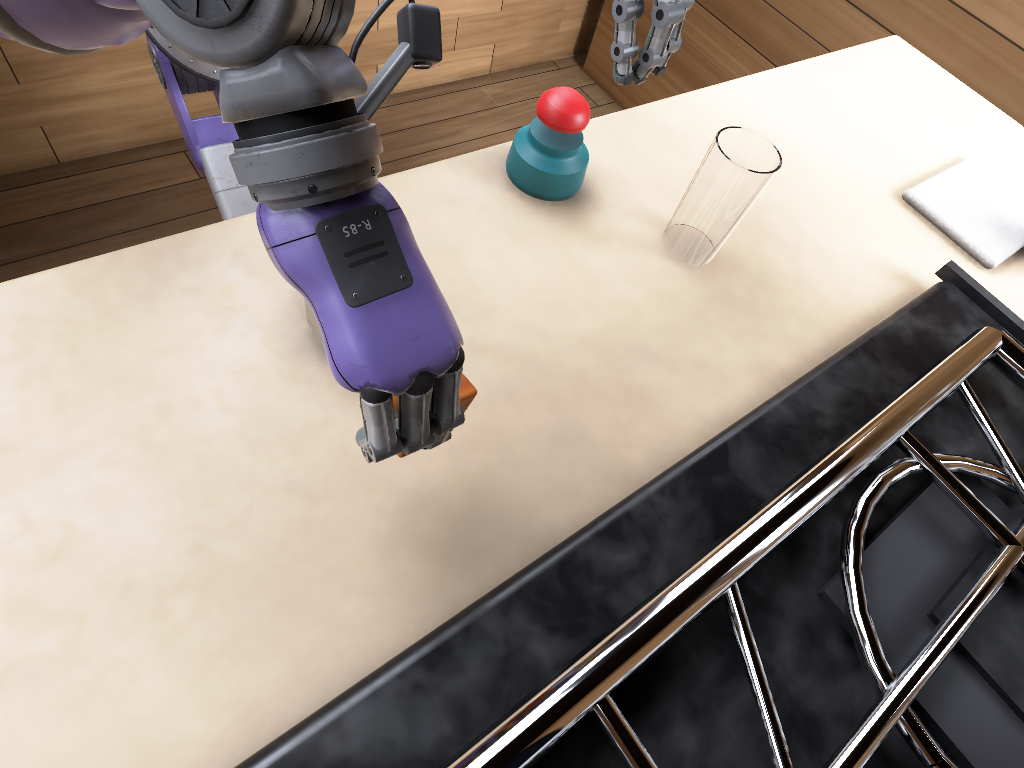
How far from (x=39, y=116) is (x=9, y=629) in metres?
1.76

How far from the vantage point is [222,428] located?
45.3 cm

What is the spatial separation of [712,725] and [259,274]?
502mm

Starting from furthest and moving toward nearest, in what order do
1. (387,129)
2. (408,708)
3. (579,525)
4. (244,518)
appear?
(387,129), (579,525), (244,518), (408,708)

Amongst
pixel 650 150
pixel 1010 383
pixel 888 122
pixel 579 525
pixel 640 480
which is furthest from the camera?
pixel 888 122

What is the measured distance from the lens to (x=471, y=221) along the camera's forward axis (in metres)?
0.62

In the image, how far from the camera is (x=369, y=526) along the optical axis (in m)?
0.44

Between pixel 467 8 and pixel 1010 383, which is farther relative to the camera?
pixel 467 8

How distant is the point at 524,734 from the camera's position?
0.33 m

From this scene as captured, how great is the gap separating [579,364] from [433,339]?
288mm

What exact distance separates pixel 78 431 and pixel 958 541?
0.70 metres

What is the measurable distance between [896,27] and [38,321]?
6.546ft

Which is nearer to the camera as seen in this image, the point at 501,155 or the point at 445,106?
the point at 501,155

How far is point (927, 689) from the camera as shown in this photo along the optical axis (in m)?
0.42

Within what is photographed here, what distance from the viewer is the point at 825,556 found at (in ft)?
1.56

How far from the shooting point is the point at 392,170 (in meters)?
1.96

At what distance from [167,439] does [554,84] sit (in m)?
2.39

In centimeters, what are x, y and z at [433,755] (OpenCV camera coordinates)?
(-4.6, 21.9, 35.1)

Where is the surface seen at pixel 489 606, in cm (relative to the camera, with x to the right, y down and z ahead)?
(-1.5, 15.0, 40.2)

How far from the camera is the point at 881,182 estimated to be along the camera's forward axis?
32.76 inches

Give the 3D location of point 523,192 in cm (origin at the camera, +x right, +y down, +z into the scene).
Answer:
(1.3, -21.4, 66.4)

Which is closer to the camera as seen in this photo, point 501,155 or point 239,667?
point 239,667

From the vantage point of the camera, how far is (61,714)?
34.5 cm
